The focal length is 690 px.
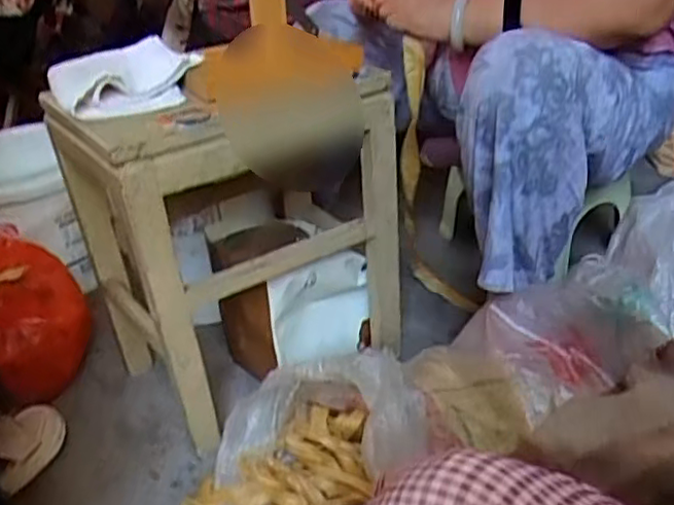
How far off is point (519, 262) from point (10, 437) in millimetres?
687

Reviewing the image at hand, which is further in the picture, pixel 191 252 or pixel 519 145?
pixel 191 252

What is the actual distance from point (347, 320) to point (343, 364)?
0.722 ft

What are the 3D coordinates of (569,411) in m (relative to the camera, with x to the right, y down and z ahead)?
(0.232, 0.159, 0.687)

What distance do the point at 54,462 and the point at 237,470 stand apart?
0.808 feet

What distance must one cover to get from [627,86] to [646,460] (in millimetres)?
509

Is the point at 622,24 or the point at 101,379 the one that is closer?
the point at 622,24

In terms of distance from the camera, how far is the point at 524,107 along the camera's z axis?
0.738m

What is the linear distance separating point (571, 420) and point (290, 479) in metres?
0.323

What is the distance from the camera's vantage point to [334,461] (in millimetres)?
834

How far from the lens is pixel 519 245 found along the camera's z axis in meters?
0.858

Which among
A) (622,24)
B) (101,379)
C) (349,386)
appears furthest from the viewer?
(101,379)

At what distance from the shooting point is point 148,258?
0.753 metres

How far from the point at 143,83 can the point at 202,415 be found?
40.8 centimetres

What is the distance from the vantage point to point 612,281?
82.9 cm

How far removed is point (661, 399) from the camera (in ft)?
2.210

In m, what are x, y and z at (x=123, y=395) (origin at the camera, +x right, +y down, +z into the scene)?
(-0.313, 0.210, 1.021)

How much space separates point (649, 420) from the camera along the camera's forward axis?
25.69 inches

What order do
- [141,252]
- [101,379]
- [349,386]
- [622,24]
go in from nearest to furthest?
[141,252] → [349,386] → [622,24] → [101,379]

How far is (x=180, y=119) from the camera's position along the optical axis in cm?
72.1

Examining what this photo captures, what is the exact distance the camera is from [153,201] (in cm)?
71.1

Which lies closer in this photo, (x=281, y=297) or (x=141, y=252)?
(x=141, y=252)

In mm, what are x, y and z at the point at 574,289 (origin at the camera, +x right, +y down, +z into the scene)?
(282, 44, 818)
